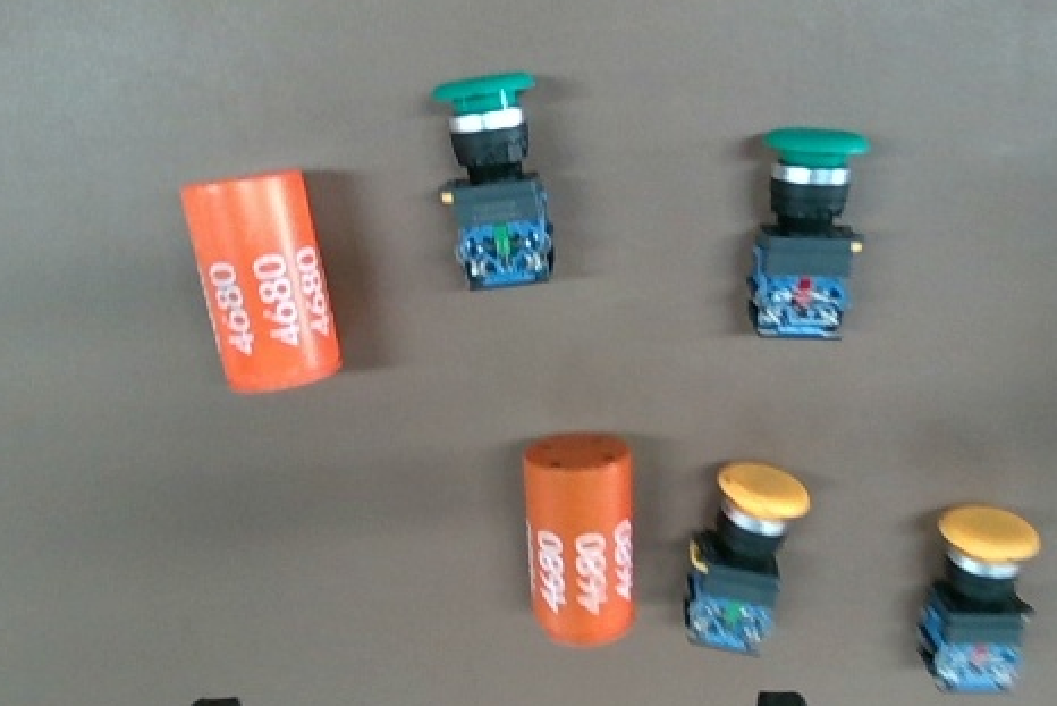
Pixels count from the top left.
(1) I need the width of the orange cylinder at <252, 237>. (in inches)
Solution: My estimate is 1.8 in.
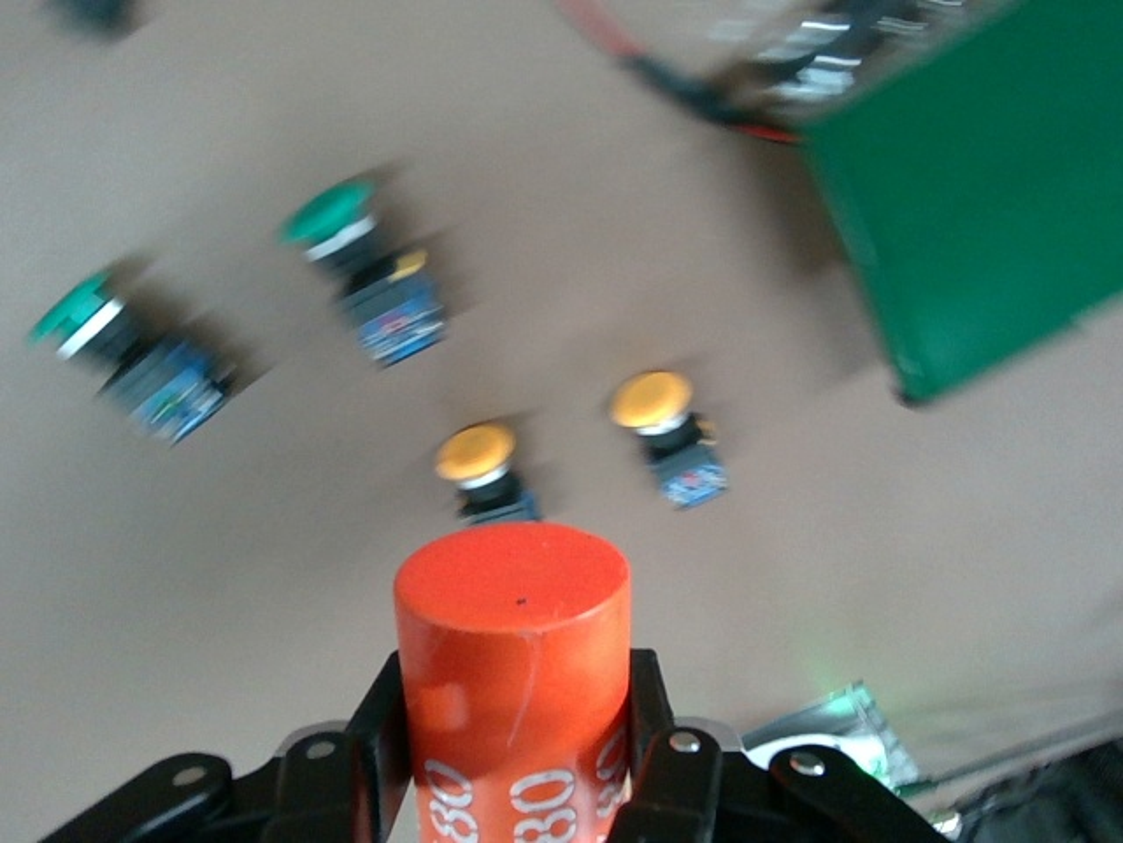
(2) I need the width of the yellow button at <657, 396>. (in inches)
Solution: My estimate is 1.7 in.
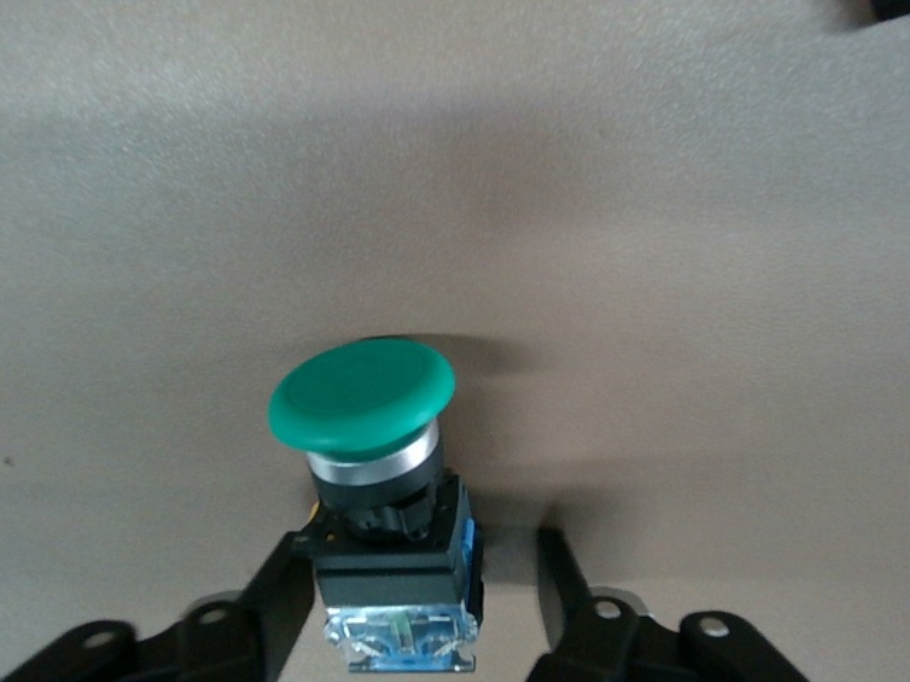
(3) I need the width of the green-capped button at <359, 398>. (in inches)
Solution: My estimate is 1.5 in.
